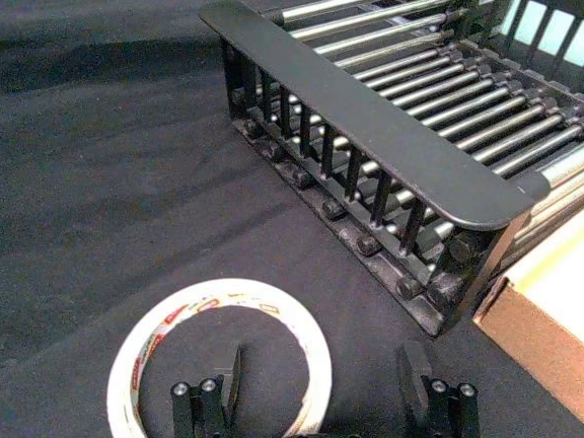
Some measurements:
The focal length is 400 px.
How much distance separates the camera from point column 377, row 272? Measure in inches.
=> 8.3 in
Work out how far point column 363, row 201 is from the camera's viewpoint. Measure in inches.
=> 9.2 in
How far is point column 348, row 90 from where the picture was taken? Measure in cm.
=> 17.5 cm
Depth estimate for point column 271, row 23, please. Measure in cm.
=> 22.8 cm
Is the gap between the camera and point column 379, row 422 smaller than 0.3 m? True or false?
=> True
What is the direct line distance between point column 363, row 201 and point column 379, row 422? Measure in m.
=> 0.120 m
